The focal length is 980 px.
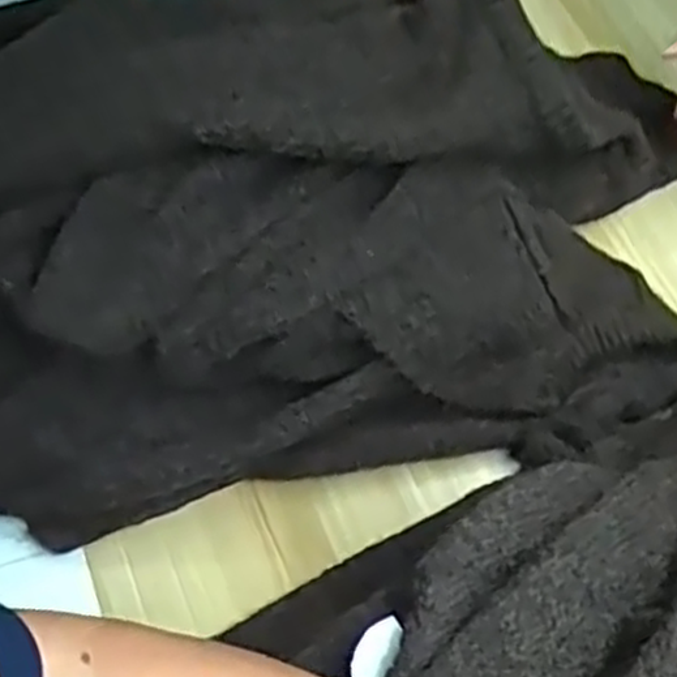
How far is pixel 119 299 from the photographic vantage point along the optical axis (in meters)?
0.618

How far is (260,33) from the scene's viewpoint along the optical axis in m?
0.721

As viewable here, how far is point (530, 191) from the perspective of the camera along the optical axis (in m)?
0.763

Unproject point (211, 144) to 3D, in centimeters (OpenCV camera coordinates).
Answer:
(-7.7, -11.7, 63.0)

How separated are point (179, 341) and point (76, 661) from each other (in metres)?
0.299

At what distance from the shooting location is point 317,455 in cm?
69.0

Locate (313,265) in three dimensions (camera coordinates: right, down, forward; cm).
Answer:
(-1.6, -4.6, 65.8)

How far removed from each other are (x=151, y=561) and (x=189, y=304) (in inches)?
7.55

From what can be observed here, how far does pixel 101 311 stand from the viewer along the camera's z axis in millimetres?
616

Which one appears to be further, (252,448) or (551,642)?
(252,448)

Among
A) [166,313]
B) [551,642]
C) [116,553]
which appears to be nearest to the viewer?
[551,642]

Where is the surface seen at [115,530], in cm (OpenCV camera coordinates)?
(-15.5, 13.4, 68.0)

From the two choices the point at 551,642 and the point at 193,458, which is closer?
the point at 551,642

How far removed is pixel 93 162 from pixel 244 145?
0.306ft

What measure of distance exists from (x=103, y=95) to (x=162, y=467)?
9.39 inches

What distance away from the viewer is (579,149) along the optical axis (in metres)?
0.768

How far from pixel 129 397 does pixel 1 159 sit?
6.45 inches

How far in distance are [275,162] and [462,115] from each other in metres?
0.145

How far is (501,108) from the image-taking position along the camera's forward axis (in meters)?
0.725

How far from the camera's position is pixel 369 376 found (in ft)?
2.219

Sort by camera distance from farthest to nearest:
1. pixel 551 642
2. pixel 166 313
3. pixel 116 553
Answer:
pixel 116 553 → pixel 166 313 → pixel 551 642

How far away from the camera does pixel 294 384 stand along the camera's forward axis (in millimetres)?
688

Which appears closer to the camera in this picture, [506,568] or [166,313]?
[506,568]
